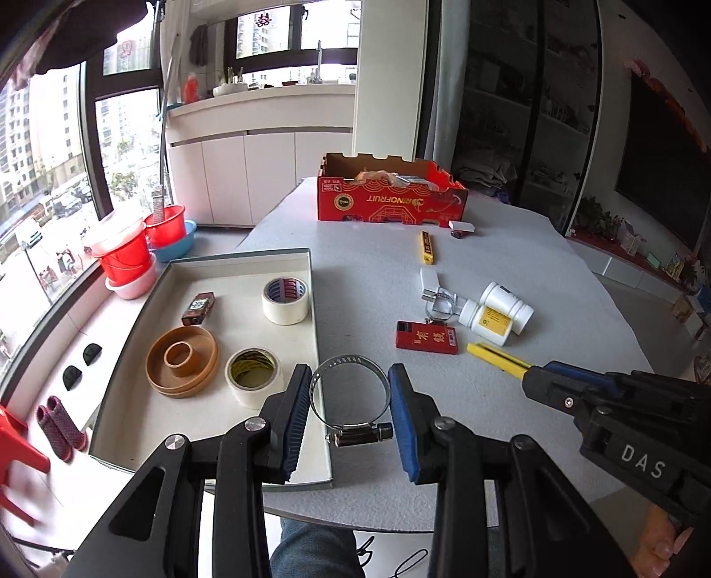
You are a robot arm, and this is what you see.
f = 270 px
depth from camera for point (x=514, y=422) approximately 214 mm
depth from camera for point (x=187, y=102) approximately 1058 mm
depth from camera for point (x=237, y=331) approximately 280 mm
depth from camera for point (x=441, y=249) approximately 450 mm
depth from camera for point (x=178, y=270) approximately 334 mm
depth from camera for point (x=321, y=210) approximately 491 mm
